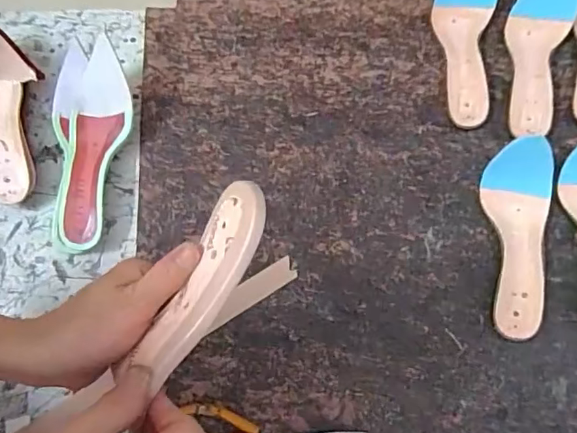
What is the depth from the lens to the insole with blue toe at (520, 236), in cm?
56.2
